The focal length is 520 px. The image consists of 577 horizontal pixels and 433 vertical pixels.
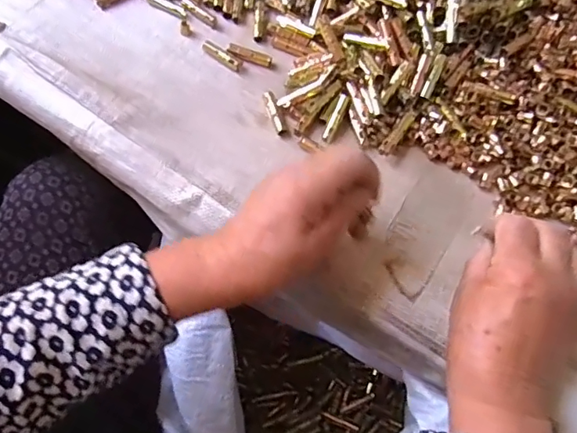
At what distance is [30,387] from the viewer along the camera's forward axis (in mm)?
277

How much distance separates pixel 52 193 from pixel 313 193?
23.6 cm

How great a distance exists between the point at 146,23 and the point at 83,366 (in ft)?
0.98

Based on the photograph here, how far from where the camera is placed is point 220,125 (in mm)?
408

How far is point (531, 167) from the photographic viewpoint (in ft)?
1.32

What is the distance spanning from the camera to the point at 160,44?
43.4 cm

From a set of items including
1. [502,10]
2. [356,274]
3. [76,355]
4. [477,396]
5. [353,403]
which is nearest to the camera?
[76,355]

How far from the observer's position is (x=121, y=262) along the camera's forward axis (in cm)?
30.8

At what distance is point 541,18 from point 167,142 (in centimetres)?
30.8

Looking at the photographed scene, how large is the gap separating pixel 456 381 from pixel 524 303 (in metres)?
0.06

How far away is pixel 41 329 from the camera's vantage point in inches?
11.03

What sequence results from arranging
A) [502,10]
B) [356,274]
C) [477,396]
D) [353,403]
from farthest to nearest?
[353,403], [502,10], [356,274], [477,396]

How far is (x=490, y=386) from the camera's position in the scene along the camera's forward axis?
0.31 metres

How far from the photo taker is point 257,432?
1.825 feet

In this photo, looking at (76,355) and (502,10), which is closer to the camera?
(76,355)

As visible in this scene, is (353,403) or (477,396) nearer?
(477,396)

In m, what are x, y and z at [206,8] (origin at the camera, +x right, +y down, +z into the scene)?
(-0.074, -0.186, 0.444)

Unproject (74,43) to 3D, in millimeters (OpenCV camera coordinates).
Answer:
(-187, -152, 426)

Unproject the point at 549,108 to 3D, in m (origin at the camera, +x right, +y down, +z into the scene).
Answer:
(0.195, -0.082, 0.405)

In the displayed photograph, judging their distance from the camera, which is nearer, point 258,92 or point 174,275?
point 174,275

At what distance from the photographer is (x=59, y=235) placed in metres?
0.41

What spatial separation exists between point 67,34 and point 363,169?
0.969 ft

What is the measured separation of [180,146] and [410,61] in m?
0.19
